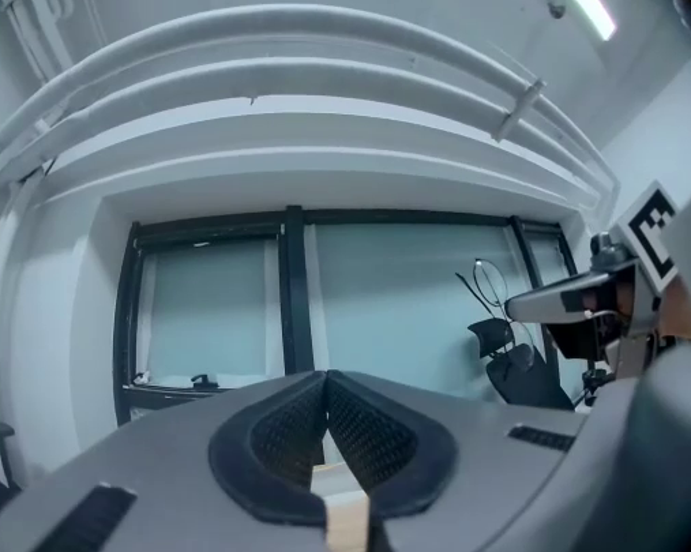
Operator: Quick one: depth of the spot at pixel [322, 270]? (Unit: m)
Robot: about 1.039m
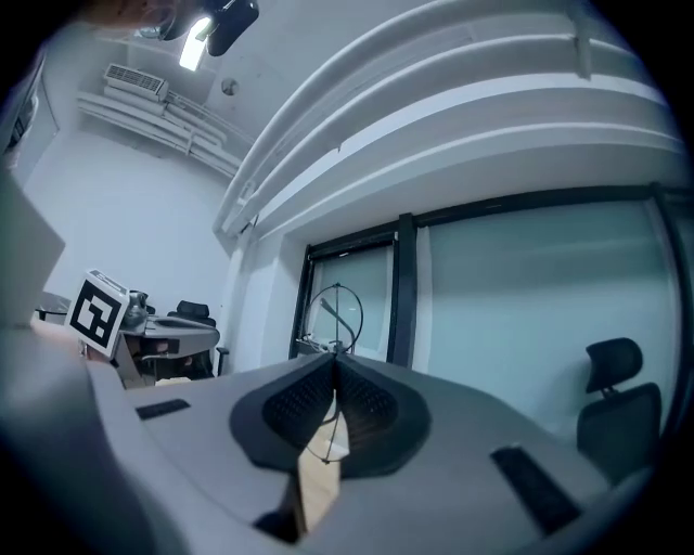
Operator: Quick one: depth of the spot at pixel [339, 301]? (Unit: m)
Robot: about 1.226m
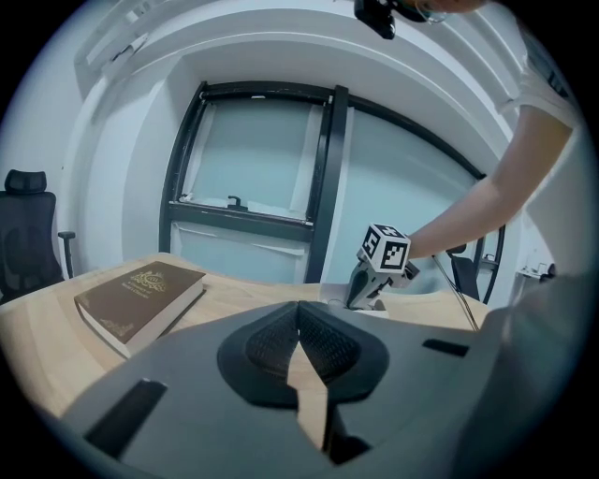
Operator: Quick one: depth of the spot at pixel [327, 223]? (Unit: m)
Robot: about 0.671m
